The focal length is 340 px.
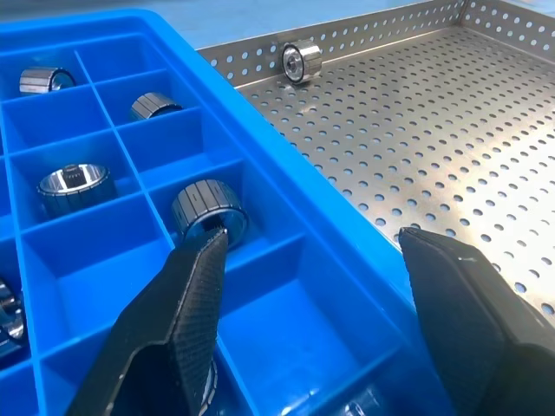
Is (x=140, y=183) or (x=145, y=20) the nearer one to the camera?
(x=140, y=183)

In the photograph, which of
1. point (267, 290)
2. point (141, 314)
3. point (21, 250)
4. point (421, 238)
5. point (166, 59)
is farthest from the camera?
point (166, 59)

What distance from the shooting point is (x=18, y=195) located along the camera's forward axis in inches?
6.06

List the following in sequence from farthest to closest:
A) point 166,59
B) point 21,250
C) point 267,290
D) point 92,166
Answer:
point 166,59, point 92,166, point 267,290, point 21,250

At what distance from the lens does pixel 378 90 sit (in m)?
0.319

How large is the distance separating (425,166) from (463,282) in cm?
19.4

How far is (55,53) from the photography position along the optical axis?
24.0 centimetres

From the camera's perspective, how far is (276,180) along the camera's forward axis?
15.5 centimetres

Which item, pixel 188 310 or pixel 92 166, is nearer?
pixel 188 310

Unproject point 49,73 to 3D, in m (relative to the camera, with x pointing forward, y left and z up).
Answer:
(0.225, 0.153, 0.092)

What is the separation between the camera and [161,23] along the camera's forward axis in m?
0.250

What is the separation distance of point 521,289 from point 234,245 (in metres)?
0.157

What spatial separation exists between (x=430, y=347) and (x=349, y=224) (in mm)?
51

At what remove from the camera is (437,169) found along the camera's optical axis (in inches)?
9.69

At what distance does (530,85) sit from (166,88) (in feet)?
1.152

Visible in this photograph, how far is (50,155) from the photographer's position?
0.177m

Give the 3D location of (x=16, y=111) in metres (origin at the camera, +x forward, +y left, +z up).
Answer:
(0.203, 0.159, 0.059)

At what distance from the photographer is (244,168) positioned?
17.6cm

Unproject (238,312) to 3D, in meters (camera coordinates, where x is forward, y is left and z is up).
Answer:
(0.157, 0.018, -0.048)

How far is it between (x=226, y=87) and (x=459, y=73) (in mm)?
284

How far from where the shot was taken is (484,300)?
0.066 m

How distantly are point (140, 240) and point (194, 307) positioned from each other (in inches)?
4.55

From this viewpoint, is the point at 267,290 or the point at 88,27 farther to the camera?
the point at 88,27
